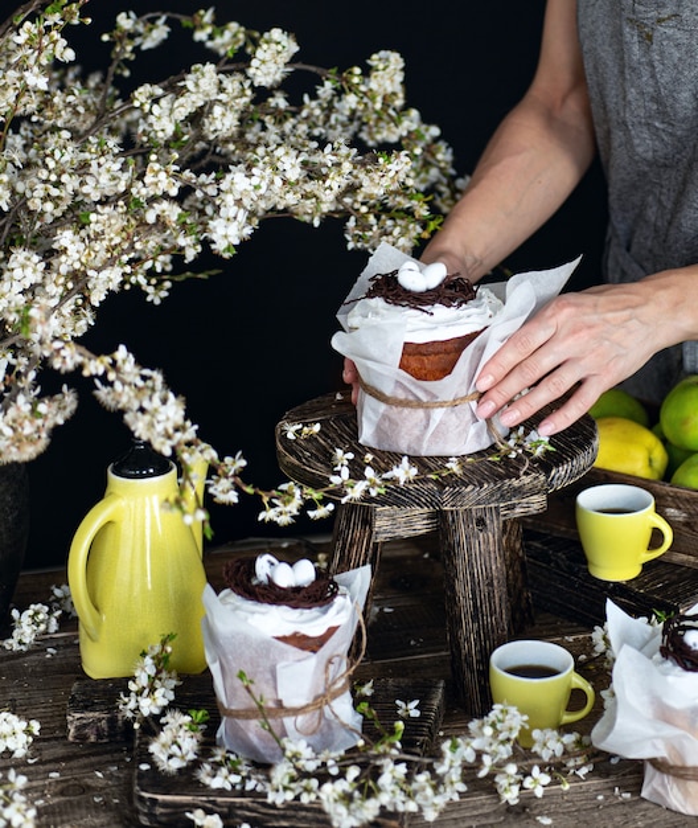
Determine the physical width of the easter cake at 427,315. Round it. about 0.1m
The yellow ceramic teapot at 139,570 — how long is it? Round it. about 0.2m
